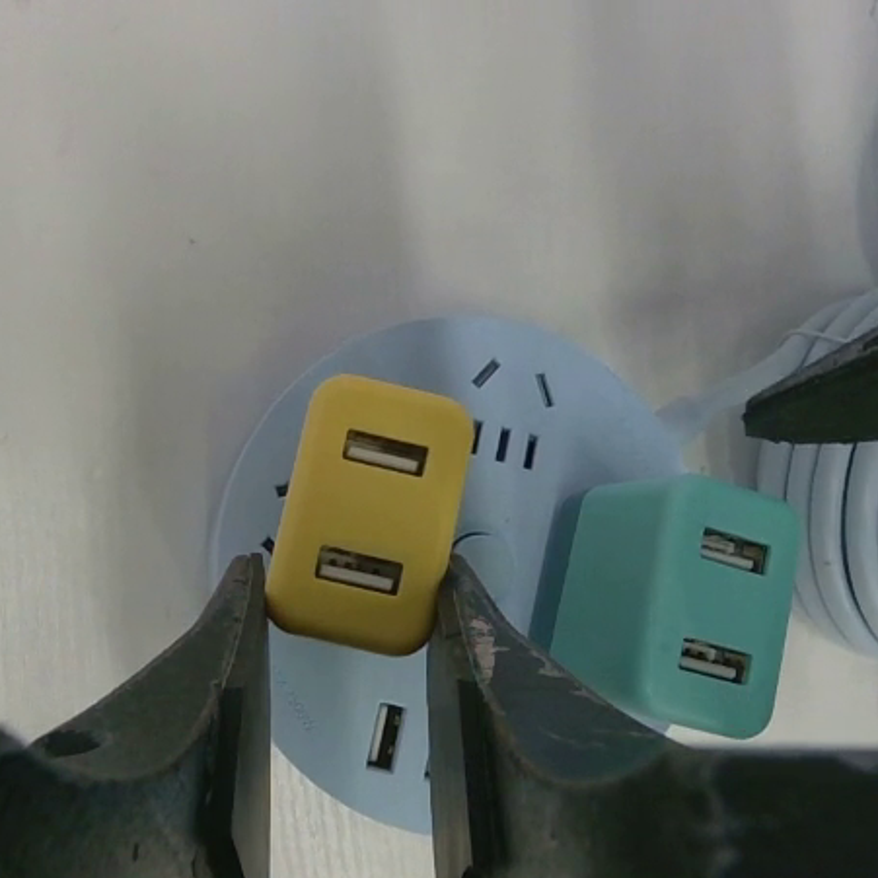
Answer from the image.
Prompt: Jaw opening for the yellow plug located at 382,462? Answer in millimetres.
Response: Approx. 25 mm

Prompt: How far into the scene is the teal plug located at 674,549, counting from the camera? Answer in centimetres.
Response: Approx. 13.2 cm

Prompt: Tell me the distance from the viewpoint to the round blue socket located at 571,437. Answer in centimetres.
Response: Approx. 18.2 cm

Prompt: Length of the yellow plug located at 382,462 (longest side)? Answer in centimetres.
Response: Approx. 3.8 cm

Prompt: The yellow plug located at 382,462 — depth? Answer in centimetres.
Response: Approx. 12.5 cm

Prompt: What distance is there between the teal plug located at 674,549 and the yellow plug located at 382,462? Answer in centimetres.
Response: Approx. 4.8 cm

